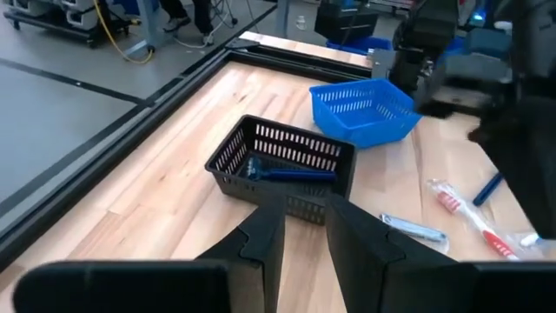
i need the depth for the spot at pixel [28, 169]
142.2 centimetres

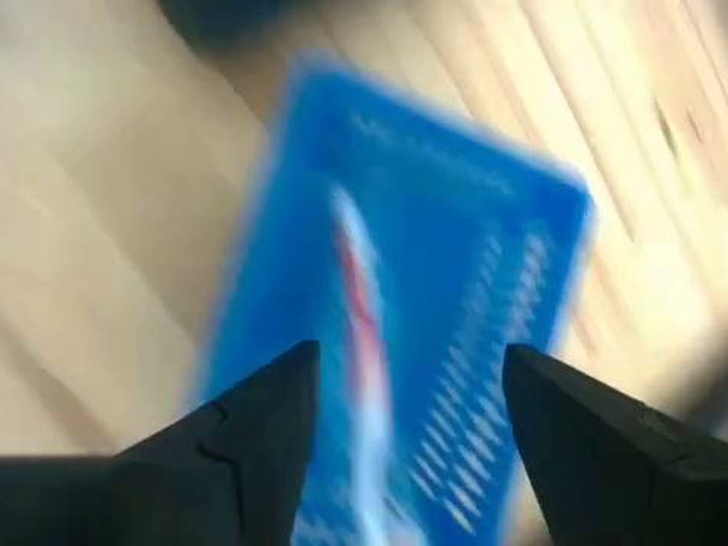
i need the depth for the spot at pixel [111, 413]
18.7 centimetres

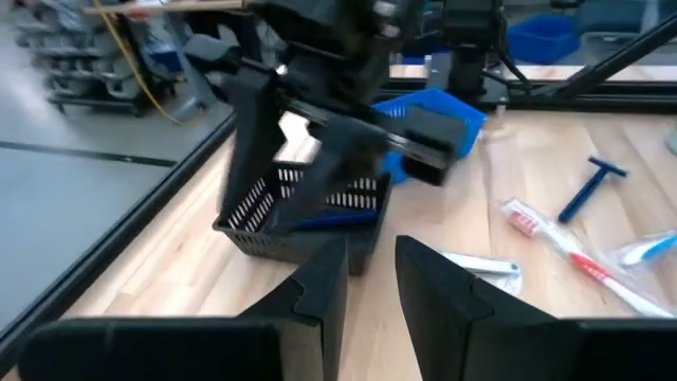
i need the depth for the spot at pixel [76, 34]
237.3 centimetres

